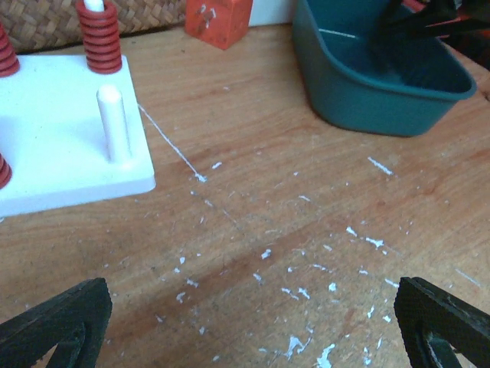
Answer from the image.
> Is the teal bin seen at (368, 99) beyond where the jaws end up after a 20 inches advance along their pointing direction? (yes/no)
no
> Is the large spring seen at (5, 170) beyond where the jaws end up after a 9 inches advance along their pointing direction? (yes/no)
no
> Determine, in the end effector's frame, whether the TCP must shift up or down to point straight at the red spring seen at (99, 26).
up
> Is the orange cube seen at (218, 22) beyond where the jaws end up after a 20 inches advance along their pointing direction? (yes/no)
no
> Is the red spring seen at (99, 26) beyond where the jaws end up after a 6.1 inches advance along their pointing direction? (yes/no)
yes
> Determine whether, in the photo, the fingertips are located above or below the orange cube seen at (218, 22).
below
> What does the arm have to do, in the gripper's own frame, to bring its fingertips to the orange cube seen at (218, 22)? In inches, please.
left by 1.6, up by 3.8, forward by 12.5
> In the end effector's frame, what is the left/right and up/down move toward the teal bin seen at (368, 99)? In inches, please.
right by 4.1, up by 1.1
